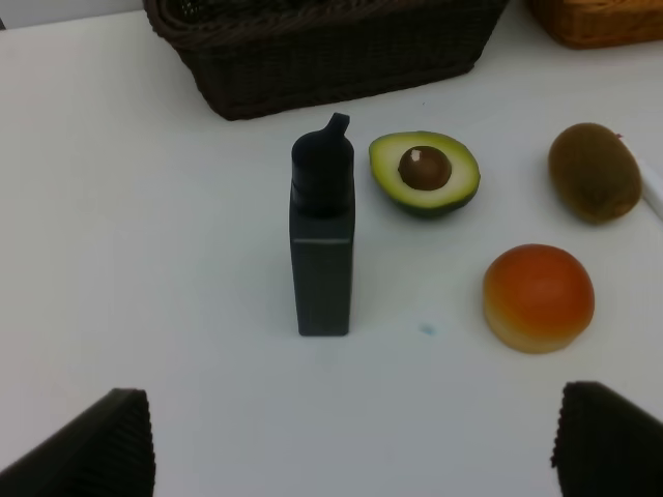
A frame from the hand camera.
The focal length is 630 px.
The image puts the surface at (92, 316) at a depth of 43.5 centimetres.
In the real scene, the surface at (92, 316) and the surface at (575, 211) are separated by 35.6 centimetres, point to point.
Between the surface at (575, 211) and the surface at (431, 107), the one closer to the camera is the surface at (575, 211).
